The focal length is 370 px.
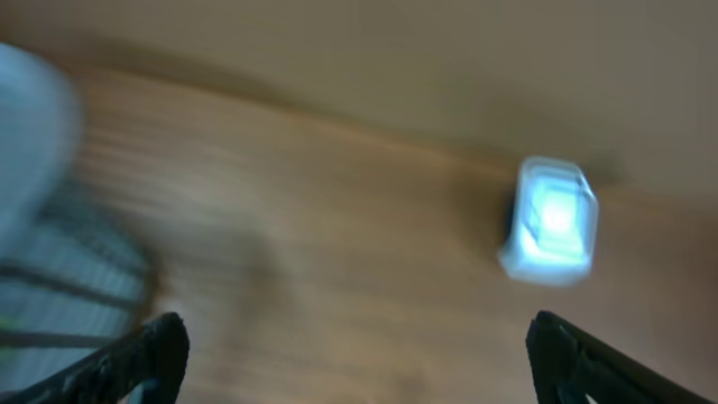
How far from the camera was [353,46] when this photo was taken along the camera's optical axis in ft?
1.386

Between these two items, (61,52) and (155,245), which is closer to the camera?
(155,245)

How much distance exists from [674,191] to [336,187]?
0.513m

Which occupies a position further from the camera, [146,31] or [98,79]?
[98,79]

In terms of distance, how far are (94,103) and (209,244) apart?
27.5 centimetres

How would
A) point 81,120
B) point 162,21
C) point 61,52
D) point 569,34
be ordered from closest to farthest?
point 569,34
point 162,21
point 81,120
point 61,52

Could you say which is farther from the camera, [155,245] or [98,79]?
[98,79]

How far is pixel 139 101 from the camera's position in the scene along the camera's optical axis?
52.2 centimetres

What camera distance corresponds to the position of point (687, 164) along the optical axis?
48.8cm

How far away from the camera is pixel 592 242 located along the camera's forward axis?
1.718ft

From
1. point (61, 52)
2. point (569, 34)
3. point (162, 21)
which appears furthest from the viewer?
point (61, 52)

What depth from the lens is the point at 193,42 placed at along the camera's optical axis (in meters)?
0.468

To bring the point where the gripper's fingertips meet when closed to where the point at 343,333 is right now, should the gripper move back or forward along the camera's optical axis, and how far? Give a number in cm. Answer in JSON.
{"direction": "forward", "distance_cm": 33.4}

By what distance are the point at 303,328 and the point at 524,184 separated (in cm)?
32.2

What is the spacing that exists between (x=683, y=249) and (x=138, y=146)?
2.629 ft

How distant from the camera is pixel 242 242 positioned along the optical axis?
458 millimetres

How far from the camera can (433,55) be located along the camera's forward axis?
411 millimetres

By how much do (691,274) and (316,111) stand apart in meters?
0.598

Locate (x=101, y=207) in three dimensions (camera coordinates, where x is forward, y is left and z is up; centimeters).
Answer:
(45.2, 32.4, -0.5)

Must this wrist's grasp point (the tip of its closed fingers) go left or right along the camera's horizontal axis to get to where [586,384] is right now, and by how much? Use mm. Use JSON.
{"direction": "right", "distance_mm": 46}

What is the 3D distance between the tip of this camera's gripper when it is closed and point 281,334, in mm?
357

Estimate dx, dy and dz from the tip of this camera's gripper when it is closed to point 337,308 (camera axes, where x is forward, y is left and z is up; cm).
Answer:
(34.6, 2.7, -9.3)

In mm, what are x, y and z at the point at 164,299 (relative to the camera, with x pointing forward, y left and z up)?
(419, 226, -111)

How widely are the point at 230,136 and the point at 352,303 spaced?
0.289 m

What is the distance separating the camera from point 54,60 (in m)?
0.532

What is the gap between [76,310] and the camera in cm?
37.3

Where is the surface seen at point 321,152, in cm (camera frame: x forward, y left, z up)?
(52.7, 5.6, 7.4)
